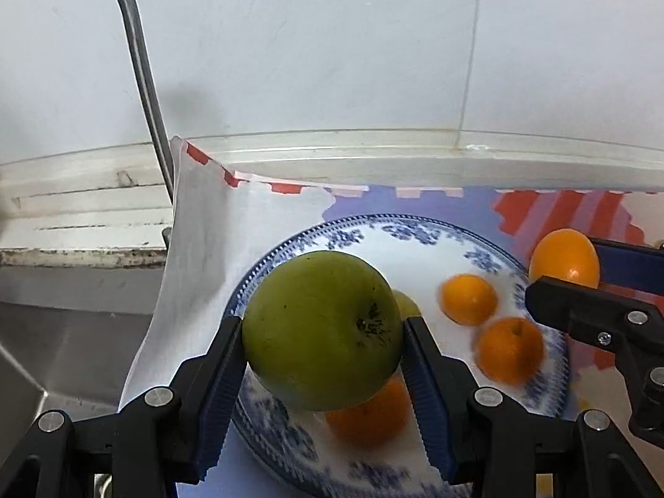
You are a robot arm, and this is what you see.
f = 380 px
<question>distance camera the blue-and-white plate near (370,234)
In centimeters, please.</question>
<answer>About 28.9 centimeters.</answer>
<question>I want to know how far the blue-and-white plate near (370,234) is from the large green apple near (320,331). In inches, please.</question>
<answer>Just about 7.9 inches.</answer>
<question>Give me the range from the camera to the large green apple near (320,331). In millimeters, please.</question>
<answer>The depth is 94 millimeters.</answer>
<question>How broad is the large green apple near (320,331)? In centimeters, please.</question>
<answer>Around 4.6 centimeters, I'd say.</answer>
